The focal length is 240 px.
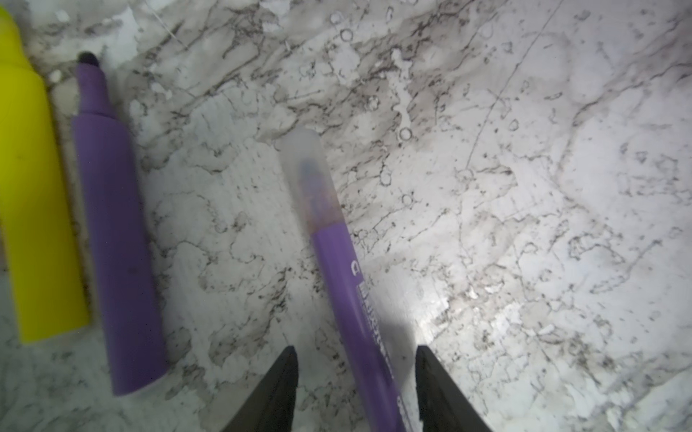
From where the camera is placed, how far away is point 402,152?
0.104 m

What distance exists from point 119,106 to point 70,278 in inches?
2.59

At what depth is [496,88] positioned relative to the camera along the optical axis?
0.350 feet

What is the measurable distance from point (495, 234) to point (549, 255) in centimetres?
2.6

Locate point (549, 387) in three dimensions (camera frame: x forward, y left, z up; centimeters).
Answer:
(10.4, -8.5, -6.8)

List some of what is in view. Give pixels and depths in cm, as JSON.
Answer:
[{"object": "uncapped purple pen", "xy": [116, 243], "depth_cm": 8.7}]

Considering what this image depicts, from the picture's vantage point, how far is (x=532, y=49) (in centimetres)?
10.8

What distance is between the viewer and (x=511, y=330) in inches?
4.10

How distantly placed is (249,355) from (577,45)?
19.1cm

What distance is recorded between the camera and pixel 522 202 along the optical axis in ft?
0.348

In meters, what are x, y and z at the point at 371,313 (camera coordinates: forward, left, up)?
(0.095, -0.007, -0.034)

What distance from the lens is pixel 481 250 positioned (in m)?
0.104

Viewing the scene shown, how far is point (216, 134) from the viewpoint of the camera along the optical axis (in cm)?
10.0

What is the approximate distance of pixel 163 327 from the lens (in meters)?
0.097

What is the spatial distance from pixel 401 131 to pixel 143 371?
5.16 inches
